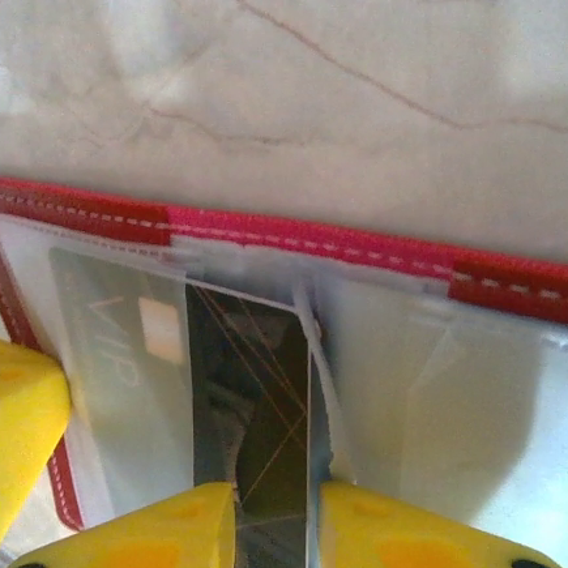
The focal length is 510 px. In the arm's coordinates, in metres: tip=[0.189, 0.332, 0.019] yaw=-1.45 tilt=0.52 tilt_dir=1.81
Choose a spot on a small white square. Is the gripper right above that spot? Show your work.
Small white square: at (161, 319)
Spot straight below the gripper: (278, 502)
Error right in the image ≈ -0.026 m
Error up in the image ≈ 0.030 m
Image right, in the arm's axes = (cos(yaw), sin(yaw)) = (cos(-1.45), sin(-1.45)) = (0.121, -0.993)
Image up, in the arm's axes = (-sin(yaw), cos(yaw)) = (0.993, 0.121)
Move = error right × image right + error up × image up = -0.026 × (0.121, -0.993) + 0.030 × (0.993, 0.121) = (0.027, 0.029) m
Goal = tip + move = (0.189, 0.332) + (0.027, 0.029) = (0.216, 0.361) m
Distance to move = √(0.027² + 0.029²) = 0.040 m
Lined up (within 0.02 m)? 0.040 ≥ 0.02, so no
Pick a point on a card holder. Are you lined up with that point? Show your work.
Card holder: at (536, 430)
Spot straight below the gripper: (278, 502)
Error right in the image ≈ 0.036 m
Error up in the image ≈ 0.030 m
Image right, in the arm's axes = (cos(yaw), sin(yaw)) = (cos(-1.45), sin(-1.45)) = (0.121, -0.993)
Image up, in the arm's axes = (-sin(yaw), cos(yaw)) = (0.993, 0.121)
Move = error right × image right + error up × image up = 0.036 × (0.121, -0.993) + 0.030 × (0.993, 0.121) = (0.034, -0.032) m
Goal = tip + move = (0.189, 0.332) + (0.034, -0.032) = (0.223, 0.300) m
Distance to move = √(0.034² + (-0.032)²) = 0.047 m
Lined up (within 0.02 m)? 0.047 ≥ 0.02, so no
